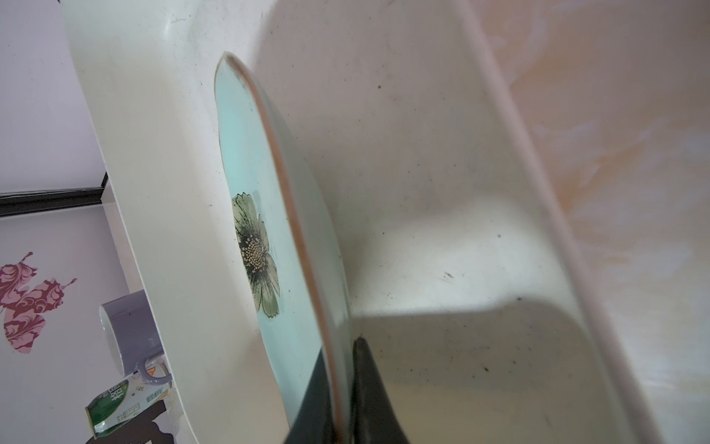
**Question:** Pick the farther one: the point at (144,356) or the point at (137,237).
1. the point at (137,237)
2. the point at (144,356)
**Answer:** 2. the point at (144,356)

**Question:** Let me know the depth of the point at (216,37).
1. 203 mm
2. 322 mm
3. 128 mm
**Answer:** 1. 203 mm

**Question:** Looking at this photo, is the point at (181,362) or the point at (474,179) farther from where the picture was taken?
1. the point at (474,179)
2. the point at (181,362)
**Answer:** 2. the point at (181,362)

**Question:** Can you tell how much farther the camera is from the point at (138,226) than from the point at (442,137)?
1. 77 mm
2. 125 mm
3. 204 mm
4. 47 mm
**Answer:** 1. 77 mm

